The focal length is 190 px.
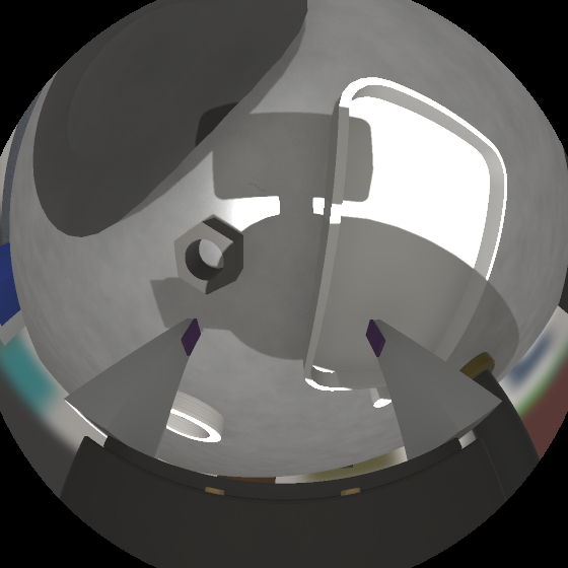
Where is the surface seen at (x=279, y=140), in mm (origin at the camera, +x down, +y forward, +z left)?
(-70, 76, 2)

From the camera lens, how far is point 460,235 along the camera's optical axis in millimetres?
87

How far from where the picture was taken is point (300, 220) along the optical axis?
3.69 inches

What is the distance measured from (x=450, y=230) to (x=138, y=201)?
6.89 inches

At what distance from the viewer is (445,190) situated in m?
0.08

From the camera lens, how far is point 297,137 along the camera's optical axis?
75mm

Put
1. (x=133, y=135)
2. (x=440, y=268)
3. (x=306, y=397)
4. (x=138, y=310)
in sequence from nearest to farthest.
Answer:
(x=133, y=135) → (x=440, y=268) → (x=138, y=310) → (x=306, y=397)

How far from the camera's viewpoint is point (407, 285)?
104 millimetres

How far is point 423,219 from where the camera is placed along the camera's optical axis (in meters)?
0.09

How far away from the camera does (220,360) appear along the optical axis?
139 mm

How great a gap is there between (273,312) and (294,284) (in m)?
0.02

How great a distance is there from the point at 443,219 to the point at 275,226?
0.334 ft

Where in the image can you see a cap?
(379,397)

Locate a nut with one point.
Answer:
[198, 267]

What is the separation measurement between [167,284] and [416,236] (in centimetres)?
15.6

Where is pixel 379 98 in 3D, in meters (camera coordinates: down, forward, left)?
(-0.096, 0.058, -0.050)

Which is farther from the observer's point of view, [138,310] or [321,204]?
[138,310]

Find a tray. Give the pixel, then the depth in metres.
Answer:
(400, 230), 0.090 metres

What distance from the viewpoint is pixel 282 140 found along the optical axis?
2.99 inches

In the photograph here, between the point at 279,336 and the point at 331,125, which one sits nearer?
the point at 331,125
